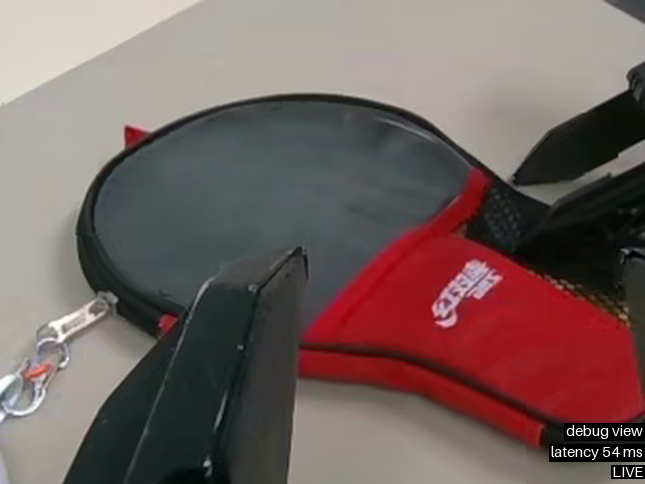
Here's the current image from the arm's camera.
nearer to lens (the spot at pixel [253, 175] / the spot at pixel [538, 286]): the spot at pixel [538, 286]
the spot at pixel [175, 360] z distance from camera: 3in
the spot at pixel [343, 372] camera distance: 11in
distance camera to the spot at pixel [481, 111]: 17in
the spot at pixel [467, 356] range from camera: 10in
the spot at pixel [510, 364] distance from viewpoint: 10in
